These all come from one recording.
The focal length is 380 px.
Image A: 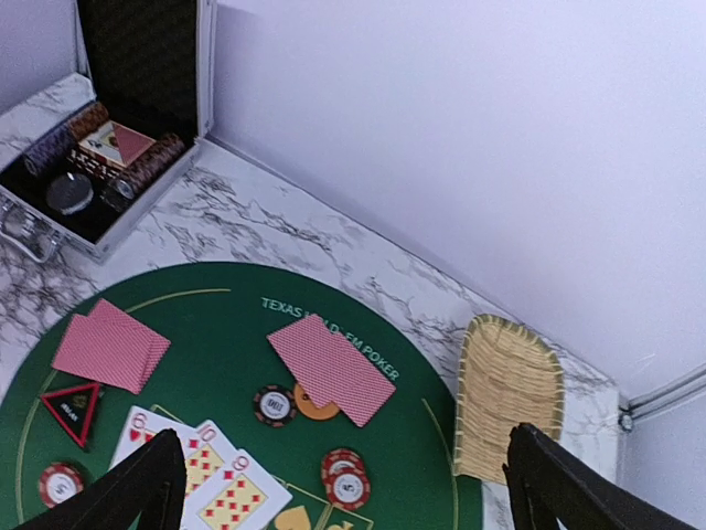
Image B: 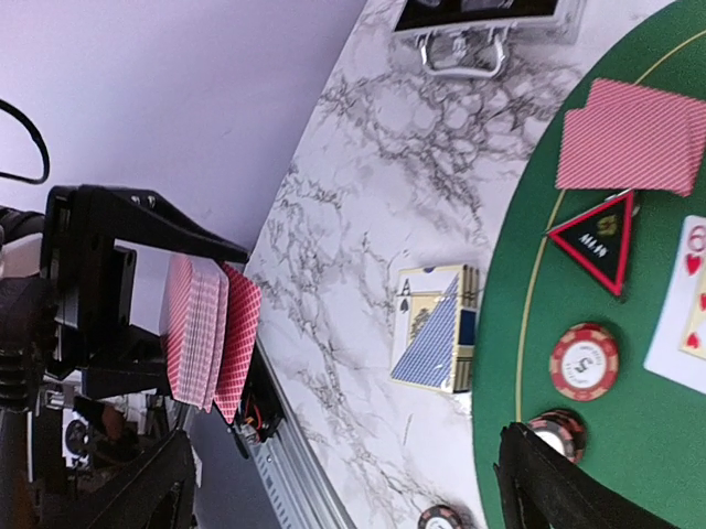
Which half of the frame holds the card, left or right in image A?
Left
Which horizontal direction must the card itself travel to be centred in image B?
Left
